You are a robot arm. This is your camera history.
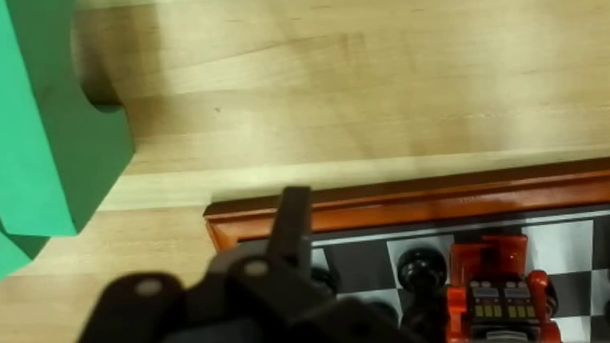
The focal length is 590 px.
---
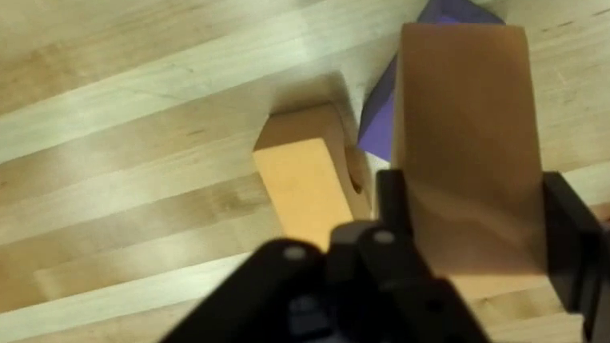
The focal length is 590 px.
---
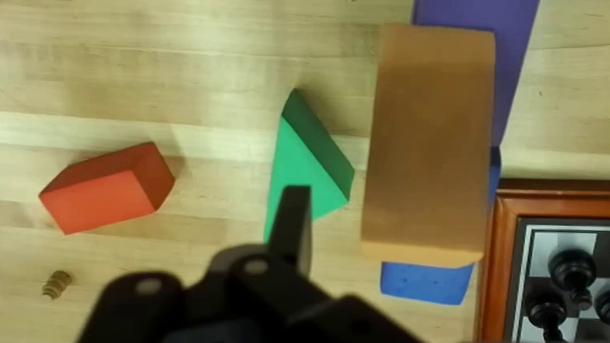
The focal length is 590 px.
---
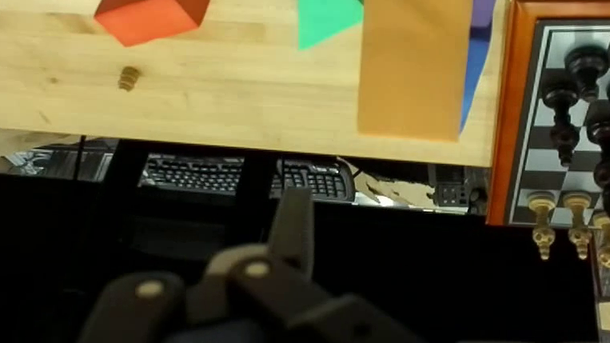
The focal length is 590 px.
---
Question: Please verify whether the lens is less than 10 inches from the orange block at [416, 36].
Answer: Yes

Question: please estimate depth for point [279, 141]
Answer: 25.1 inches

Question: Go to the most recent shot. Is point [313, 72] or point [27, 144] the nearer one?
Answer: Point [313, 72]

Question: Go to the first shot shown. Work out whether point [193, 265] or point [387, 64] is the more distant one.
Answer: Point [193, 265]

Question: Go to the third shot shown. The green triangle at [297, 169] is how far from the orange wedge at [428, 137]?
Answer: 7.5 inches

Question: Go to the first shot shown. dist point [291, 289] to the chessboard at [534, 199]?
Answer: 9.9 inches

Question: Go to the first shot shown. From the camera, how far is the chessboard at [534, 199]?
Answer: 12.7 inches

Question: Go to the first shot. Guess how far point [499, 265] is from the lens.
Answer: 13.0 inches

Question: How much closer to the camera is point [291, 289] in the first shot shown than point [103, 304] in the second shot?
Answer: 12.4 inches

